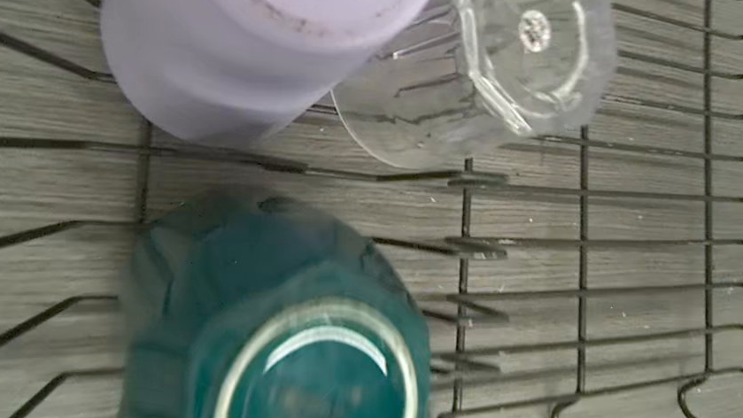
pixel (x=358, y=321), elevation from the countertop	6 inches
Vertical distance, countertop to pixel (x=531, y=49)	4 inches
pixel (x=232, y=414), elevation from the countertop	5 inches
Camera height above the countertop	10 inches
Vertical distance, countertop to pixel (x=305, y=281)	5 inches
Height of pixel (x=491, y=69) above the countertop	4 inches
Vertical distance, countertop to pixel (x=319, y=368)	5 inches
